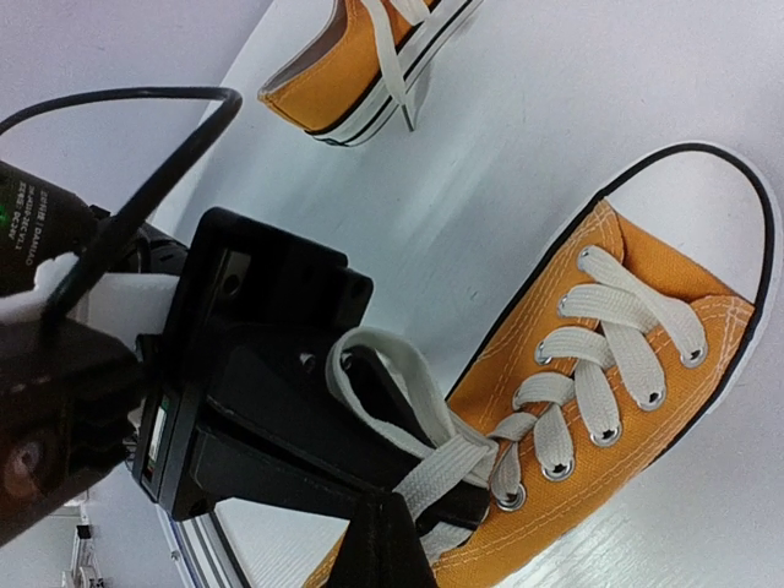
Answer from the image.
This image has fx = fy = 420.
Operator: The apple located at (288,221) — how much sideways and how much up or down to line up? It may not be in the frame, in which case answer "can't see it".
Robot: can't see it
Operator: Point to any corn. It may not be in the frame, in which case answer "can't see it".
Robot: can't see it
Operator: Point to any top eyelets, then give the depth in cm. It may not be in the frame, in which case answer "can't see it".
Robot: (512,500), 11.0 centimeters
